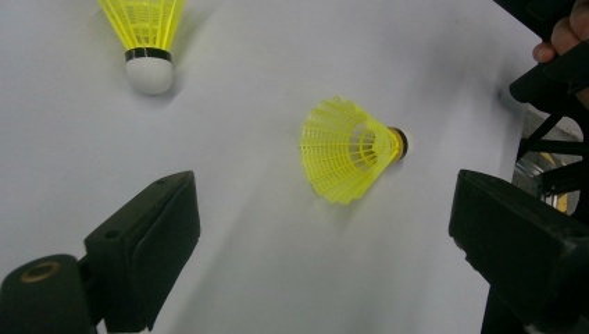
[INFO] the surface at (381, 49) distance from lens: 277 millimetres.
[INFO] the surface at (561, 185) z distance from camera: 1234 millimetres.
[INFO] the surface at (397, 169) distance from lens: 234 millimetres.
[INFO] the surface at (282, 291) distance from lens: 176 millimetres.
